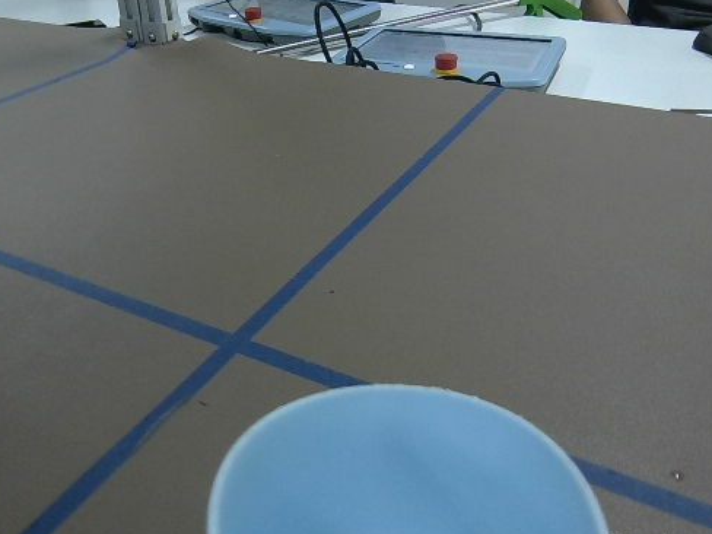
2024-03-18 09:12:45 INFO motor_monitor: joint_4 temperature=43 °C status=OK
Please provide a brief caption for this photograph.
Brown work surface with blue lines
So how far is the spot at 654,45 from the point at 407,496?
106.1 cm
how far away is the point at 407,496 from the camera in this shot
16.1 cm
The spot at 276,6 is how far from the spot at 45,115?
73.0 cm
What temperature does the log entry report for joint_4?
43 °C
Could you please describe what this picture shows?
A rounded light blue object stands in the foreground before a brown surface crossed by blue lines, with two tablet-like devices bearing red buttons on a white surface in the background.
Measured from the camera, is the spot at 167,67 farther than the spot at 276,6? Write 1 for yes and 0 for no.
0
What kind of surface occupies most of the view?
A flat brown surface marked with blue lines
